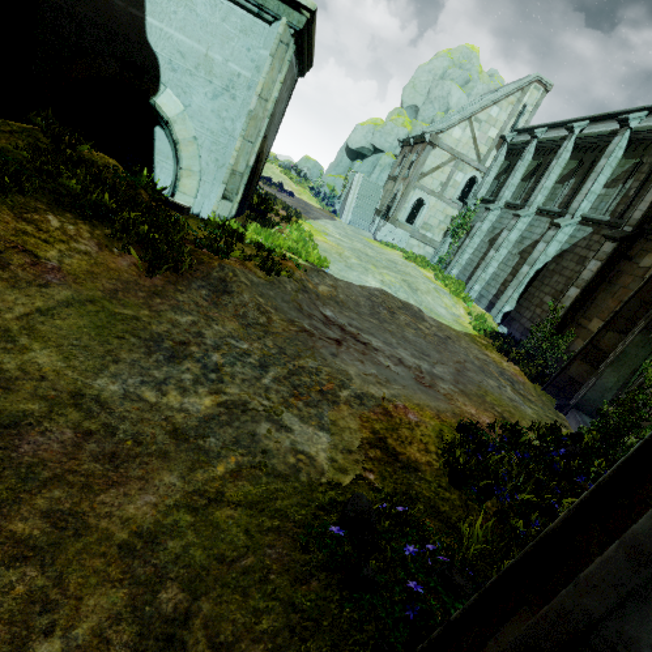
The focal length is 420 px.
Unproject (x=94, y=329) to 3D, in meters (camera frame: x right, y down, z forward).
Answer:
(-2.61, 0.06, 4.94)

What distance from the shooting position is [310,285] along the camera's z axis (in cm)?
979

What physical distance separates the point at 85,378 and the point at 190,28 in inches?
311

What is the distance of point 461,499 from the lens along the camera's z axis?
4741 mm

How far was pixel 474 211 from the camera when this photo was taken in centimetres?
2713

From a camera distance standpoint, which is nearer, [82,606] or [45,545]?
[82,606]

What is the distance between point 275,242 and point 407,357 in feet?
15.8

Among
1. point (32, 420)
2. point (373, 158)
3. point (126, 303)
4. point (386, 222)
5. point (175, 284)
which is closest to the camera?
point (32, 420)

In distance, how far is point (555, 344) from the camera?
14.4 m

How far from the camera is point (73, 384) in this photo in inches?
161

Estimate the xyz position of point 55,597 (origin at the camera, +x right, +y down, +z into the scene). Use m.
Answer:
(-1.58, 1.61, 2.52)

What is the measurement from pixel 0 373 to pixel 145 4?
824 cm

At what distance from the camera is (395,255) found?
25.3 meters

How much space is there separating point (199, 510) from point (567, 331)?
14.4m

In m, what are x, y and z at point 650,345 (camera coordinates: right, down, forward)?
(7.97, 0.49, 9.75)

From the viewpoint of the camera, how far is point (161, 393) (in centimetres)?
445

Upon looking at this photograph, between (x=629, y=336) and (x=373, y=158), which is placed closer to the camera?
(x=629, y=336)

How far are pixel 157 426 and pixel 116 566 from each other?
140 cm

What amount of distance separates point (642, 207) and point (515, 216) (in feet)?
24.7

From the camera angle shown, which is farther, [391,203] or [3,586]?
[391,203]

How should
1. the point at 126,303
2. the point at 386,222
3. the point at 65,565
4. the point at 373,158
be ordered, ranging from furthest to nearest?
the point at 373,158 → the point at 386,222 → the point at 126,303 → the point at 65,565

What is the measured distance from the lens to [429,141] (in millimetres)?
26887

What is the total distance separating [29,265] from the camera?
5.29 meters
